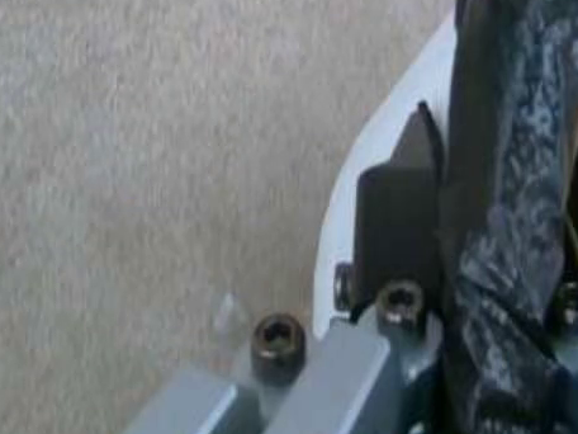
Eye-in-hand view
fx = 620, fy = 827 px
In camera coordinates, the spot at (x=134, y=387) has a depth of 16 in.
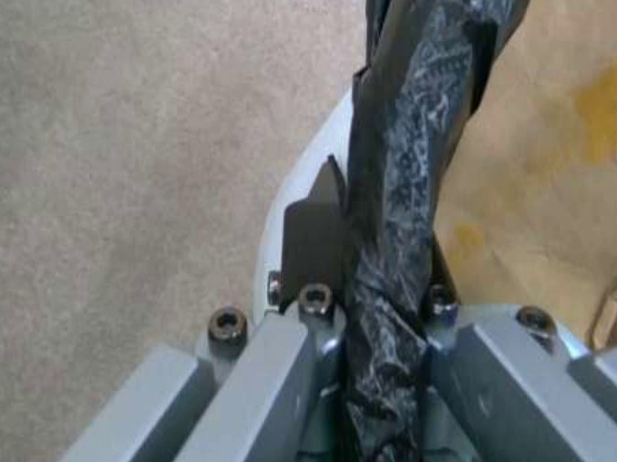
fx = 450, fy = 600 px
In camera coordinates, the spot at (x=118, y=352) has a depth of 16 in.
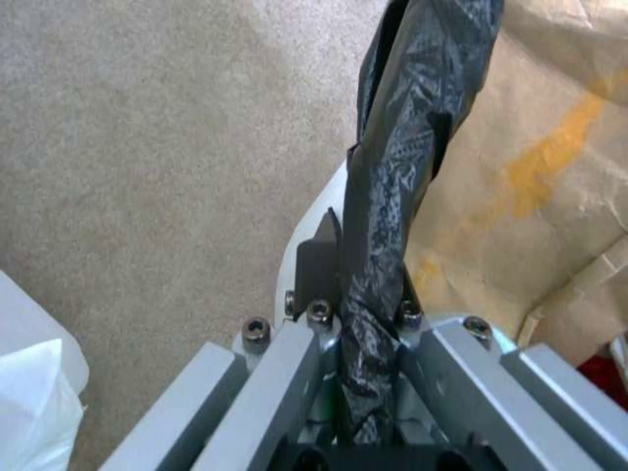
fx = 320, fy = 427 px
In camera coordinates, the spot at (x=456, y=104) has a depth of 3 in.
